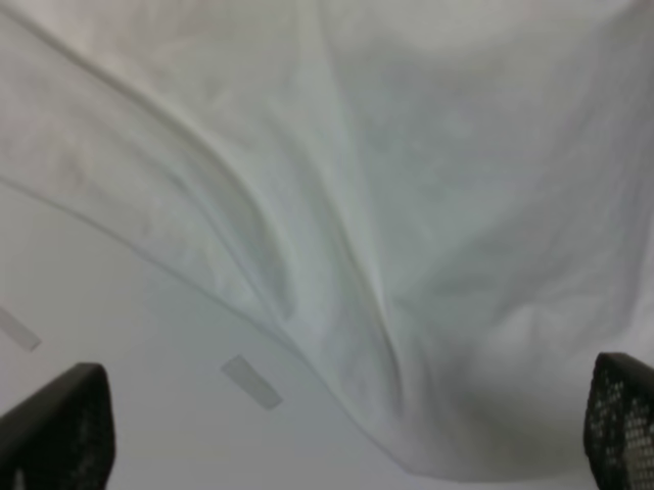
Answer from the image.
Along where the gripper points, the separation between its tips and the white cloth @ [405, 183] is 12.4 centimeters.
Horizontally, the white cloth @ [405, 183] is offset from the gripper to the right.
